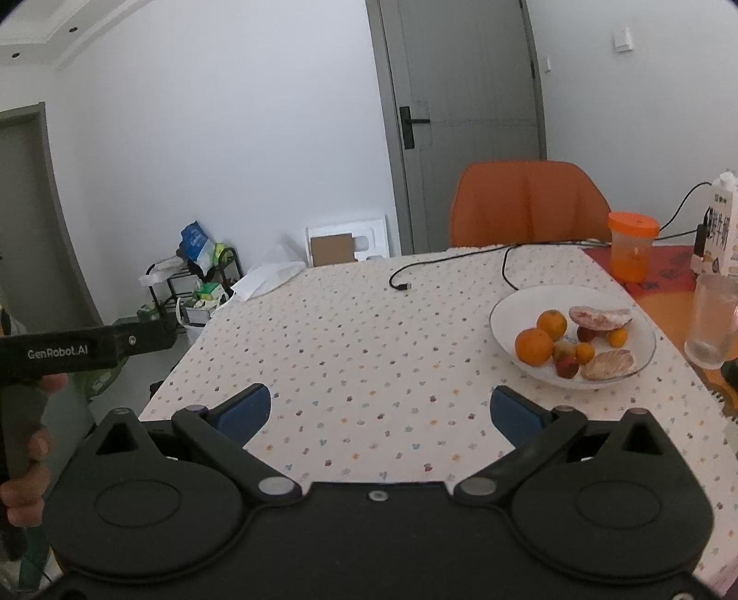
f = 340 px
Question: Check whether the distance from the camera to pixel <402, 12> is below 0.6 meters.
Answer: no

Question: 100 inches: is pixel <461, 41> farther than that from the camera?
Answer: no

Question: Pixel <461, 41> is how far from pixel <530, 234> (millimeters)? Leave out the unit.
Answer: 1286

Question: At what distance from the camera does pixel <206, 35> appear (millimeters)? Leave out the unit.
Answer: 1336

